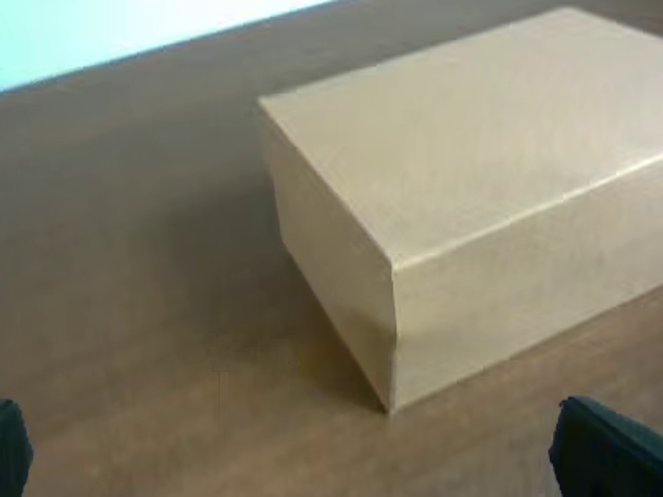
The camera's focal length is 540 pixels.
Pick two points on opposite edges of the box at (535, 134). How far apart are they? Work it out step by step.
Actual span ≈ 15.8 cm
Edges: (488, 33), (614, 305)
Span in pixels = sqrt((614 - 488)^2 + (305 - 33)^2) = 300 px
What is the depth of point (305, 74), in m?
0.51
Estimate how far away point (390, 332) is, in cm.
20.8
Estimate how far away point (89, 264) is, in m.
0.34
